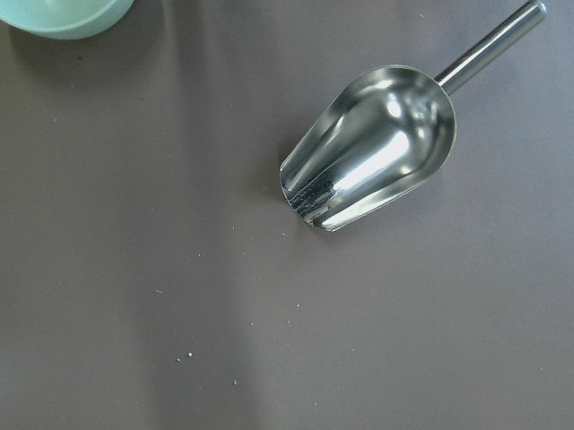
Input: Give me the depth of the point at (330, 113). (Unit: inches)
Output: It's 12.9 inches away.
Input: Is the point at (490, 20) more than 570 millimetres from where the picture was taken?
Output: no
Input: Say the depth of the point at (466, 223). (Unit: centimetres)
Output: Maybe 35.7 centimetres.
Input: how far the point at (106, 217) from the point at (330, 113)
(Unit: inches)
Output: Estimated: 8.3 inches.
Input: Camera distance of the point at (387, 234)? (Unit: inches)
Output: Roughly 14.1 inches.
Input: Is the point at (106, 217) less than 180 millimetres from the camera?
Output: no
